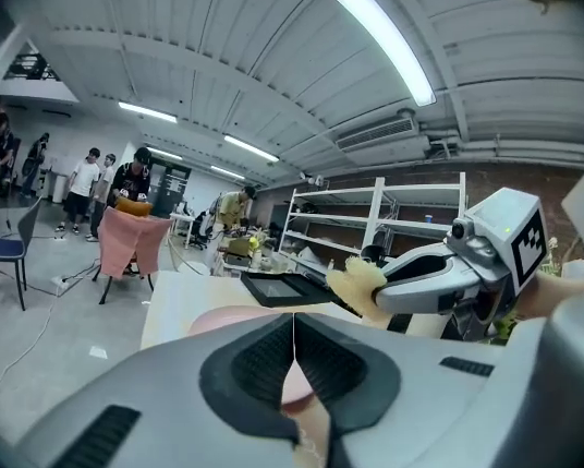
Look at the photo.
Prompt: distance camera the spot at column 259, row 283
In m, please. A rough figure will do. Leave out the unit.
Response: 0.6

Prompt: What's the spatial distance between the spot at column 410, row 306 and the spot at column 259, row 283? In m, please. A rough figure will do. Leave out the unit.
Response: 0.6

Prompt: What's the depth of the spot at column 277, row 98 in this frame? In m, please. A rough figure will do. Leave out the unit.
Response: 1.9

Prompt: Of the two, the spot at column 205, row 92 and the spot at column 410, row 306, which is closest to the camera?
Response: spot at column 410, row 306

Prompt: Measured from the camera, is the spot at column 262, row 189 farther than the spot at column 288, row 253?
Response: yes

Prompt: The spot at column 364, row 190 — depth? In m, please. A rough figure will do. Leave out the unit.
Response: 2.1

